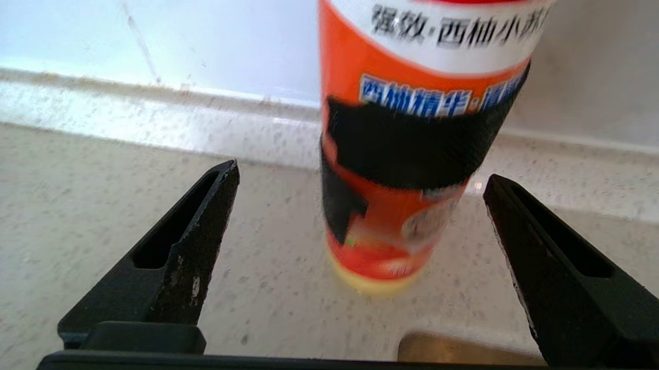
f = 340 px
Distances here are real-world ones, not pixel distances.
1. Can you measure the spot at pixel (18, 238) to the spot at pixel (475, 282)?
approx 27.1cm
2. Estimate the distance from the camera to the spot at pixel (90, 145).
The spot at pixel (90, 145) sits about 25.8cm away.
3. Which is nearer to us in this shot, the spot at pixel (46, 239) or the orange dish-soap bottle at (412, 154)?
The orange dish-soap bottle at (412, 154).
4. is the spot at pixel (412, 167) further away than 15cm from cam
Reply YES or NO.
NO
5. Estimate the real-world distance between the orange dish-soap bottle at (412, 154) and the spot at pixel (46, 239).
Approximately 22.7cm.
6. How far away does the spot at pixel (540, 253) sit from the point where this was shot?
About 8.4cm.
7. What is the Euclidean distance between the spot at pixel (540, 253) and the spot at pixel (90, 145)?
Approximately 29.9cm.
